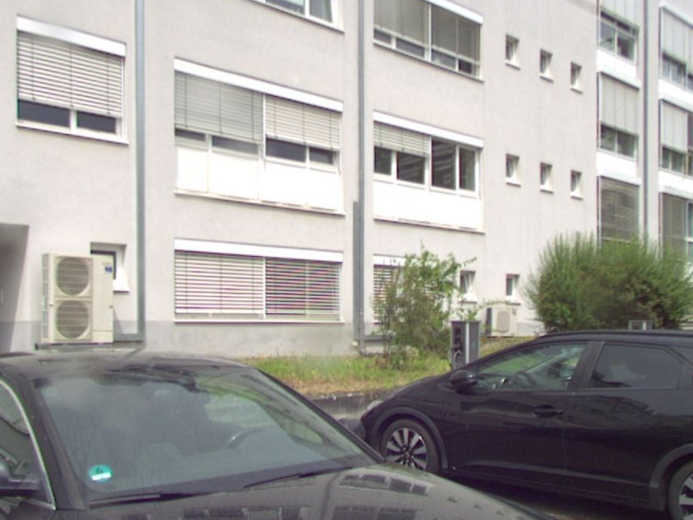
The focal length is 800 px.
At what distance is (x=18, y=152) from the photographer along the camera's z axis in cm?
1182

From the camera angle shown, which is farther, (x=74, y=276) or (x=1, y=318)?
(x=1, y=318)

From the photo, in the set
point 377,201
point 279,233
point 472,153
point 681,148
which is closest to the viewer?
point 279,233

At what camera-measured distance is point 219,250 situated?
14.5 m

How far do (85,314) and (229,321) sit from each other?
3279 millimetres

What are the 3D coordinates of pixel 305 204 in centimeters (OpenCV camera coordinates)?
(-86, -108, 1643)

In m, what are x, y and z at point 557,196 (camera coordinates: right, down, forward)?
(5.86, -1.69, 23.50)

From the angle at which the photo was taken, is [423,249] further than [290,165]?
Yes

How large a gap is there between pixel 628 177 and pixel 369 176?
12180 millimetres

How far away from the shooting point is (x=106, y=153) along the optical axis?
42.4 feet

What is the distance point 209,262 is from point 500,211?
9469mm

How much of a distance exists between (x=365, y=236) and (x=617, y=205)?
11887 mm

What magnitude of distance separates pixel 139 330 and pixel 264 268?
3.12 meters

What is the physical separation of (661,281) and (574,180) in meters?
8.85

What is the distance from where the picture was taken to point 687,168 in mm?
30215

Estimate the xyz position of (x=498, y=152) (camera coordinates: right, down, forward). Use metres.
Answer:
(3.86, -2.66, 21.46)

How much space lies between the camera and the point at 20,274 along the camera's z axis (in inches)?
475

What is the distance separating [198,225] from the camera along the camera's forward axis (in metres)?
14.2

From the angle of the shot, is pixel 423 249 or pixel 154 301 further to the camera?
pixel 423 249

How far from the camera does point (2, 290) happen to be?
1251cm

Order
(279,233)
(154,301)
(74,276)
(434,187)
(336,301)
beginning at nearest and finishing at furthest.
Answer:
(74,276) → (154,301) → (279,233) → (336,301) → (434,187)

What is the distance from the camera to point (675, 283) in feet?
55.1

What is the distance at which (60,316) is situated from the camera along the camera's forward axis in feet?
37.8
